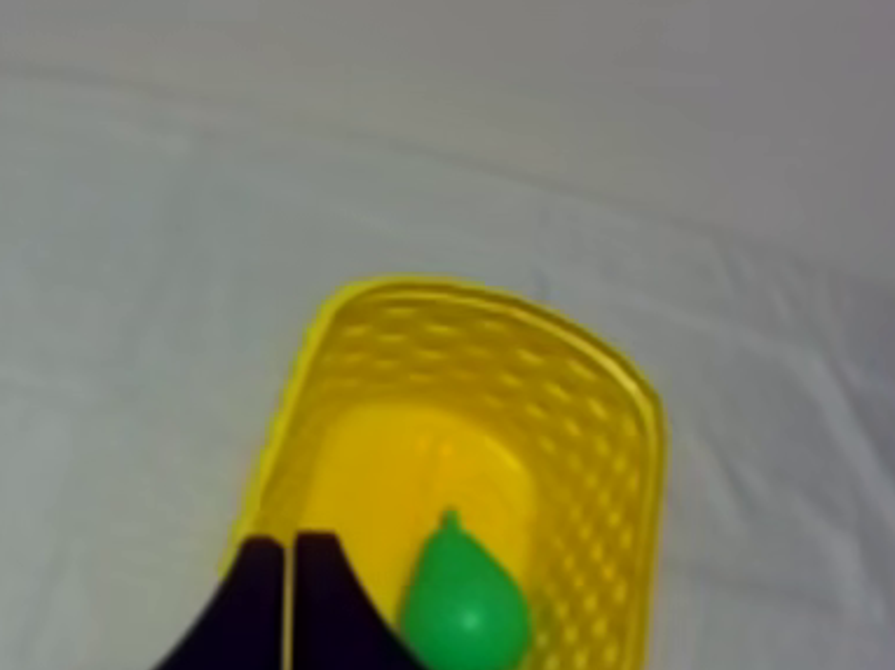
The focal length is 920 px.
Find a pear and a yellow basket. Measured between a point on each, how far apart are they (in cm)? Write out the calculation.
Pear: pixel (465, 607), depth ≈ 40.9 cm
Yellow basket: pixel (615, 415), depth ≈ 43.9 cm
Gap in the image plane ≈ 11.8 cm
Depth gap = 43.9 − 40.9 = 3.0 cm
Total distance = √(gap in the image plane² + depth gap²) = √(11.8² + 3.0²) = 12.2 cm
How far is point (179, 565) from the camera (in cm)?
44.5
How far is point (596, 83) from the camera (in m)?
0.543
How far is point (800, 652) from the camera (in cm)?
46.4
